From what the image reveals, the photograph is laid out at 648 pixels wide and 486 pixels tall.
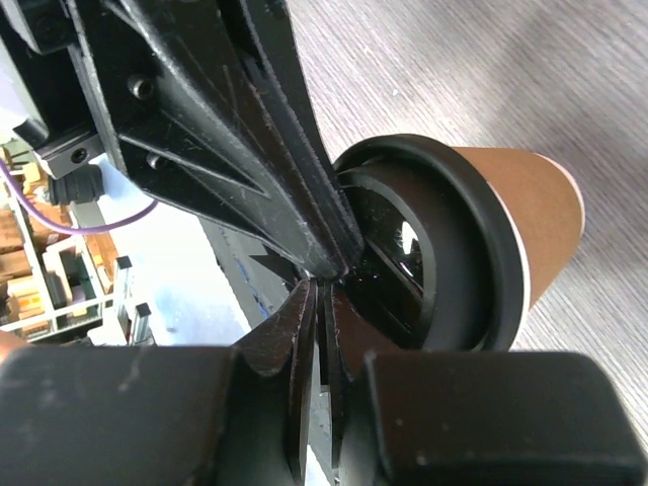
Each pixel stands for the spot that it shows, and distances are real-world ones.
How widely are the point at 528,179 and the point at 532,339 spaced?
10.7 cm

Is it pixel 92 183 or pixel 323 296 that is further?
pixel 92 183

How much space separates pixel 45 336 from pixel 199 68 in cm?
348.3

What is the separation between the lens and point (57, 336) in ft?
9.449

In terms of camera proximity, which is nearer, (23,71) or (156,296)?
(23,71)

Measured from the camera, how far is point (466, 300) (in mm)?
108

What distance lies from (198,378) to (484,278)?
91 millimetres

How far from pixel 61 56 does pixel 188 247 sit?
46.3 centimetres

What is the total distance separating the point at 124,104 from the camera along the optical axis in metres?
0.110

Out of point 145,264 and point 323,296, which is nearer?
point 323,296

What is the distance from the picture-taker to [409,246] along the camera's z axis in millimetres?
117

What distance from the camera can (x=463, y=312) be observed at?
0.108m

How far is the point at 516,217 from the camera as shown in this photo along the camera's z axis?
0.124 meters

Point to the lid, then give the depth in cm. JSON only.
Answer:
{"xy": [440, 253], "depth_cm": 10.5}

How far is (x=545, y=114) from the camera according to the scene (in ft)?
0.577

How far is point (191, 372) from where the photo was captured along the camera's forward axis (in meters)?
0.035

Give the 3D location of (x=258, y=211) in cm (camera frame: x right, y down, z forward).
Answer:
(-2.1, -1.0, 12.8)

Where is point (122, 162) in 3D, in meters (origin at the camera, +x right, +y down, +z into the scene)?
(-0.066, -0.026, 0.127)
